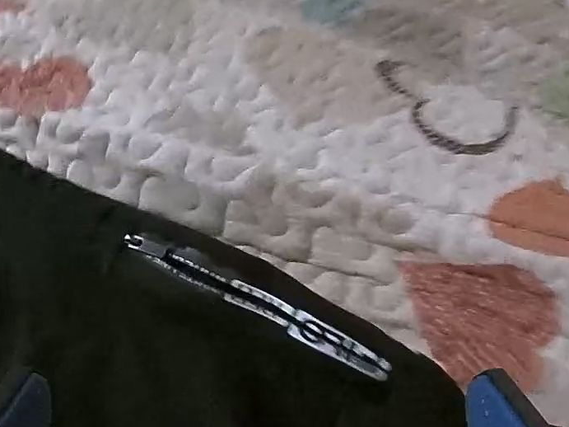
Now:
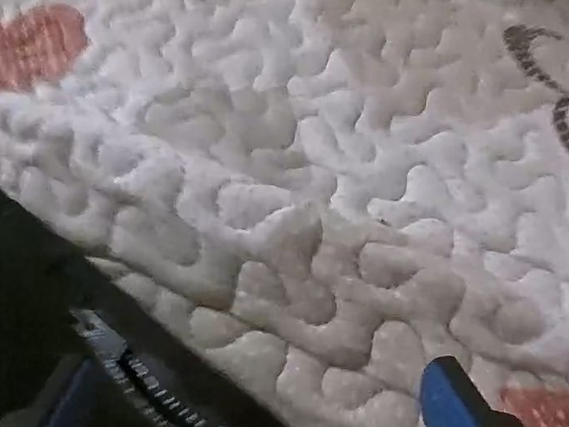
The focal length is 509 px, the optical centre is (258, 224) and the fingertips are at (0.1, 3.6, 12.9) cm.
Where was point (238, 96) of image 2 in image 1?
[204, 115]
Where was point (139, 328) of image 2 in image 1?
[175, 237]
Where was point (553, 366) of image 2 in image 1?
[424, 246]
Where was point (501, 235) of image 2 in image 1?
[380, 184]
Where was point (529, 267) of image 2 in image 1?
[401, 201]
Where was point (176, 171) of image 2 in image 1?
[184, 151]
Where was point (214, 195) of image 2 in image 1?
[208, 163]
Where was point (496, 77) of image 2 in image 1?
[371, 94]
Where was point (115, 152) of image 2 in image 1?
[141, 144]
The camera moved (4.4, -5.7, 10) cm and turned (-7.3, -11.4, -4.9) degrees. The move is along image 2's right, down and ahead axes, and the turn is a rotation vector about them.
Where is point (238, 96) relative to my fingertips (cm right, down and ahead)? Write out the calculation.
In image 1: (204, 115)
Lens distortion: small
Without the rotation = (204, 115) rotated by (7.3, 11.4, 4.9) degrees = (318, 45)
Disparity in x = 318 - 238 = 80 px
Pixels from centre = 318 - 258 = 60 px
Depth = (focal length × move right - pixels from centre × move ahead) / disparity = (509 × 4.4 - 60 × 10) / 80 = (2239.6 - 600) / 80 = 1639.6 / 80 = 20.5 cm
Right of the camera = (x - centre x) × depth / focal length = (238 - 258) × 20.5 / 509 = -0.8 cm
Down from the camera = (y - centre y) × depth / focal length = (96 - 224) × 20.5 / 509 = -5.2 cm
From the fingertips = (right, down, depth) - fingertips = (-0.8, -5.2, 20.5) - (0.1, 3.6, 12.9) = (-0.9, -8.8, 7.6) cm
Between the fingers? no
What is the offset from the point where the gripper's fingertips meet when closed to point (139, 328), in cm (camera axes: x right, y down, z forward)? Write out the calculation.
In image 1: (175, 237)
Lens distortion: small
Without the rotation = (175, 237) rotated by (7.3, 11.4, 4.9) degrees = (279, 169)
Disparity in y = 169 - 328 = -159 px
Pixels from centre = 169 - 224 = -55 px
Depth = (focal length × move down - pixels from centre × move ahead) / disparity = (509 × (-5.7) - (-55) × 10) / (-159) = (-2901.3 - (-550)) / (-159) = -2351.3 / (-159) = 14.8 cm
Right of the camera ≈ -3.6 cm
Down from the camera ≈ 3.1 cm
From the fingertips = (right, down, depth) - fingertips = (-3.6, 3.1, 14.8) - (0.1, 3.6, 12.9) = (-3.7, -0.5, 1.9) cm
Between the fingers? no
